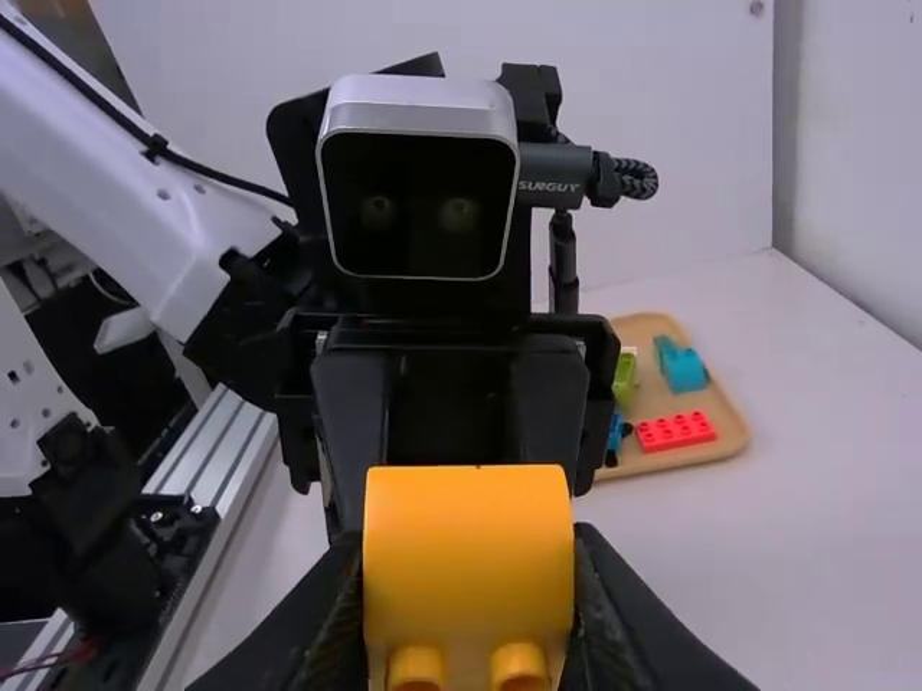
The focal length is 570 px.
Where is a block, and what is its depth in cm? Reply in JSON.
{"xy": [470, 553], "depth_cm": 8.3}
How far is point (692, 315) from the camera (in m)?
0.69
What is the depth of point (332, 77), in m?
0.69
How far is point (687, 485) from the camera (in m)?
0.46
